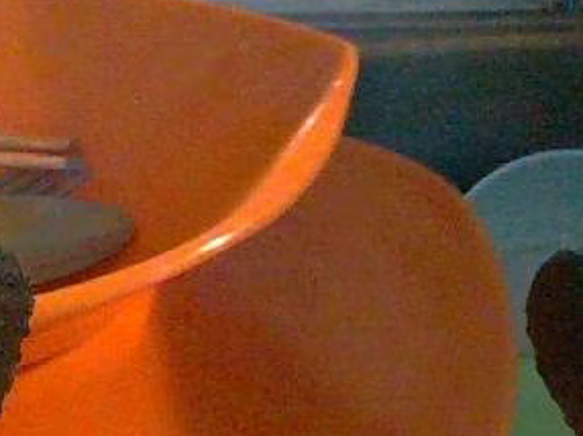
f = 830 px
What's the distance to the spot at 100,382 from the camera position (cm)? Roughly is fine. About 20 cm.
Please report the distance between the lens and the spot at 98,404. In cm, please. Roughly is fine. About 20 cm.
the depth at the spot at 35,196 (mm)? About 233 mm.
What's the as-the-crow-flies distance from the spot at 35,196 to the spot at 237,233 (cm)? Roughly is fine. About 9 cm.
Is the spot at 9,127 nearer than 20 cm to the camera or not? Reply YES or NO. NO.
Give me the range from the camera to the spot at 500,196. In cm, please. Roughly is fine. About 47 cm.
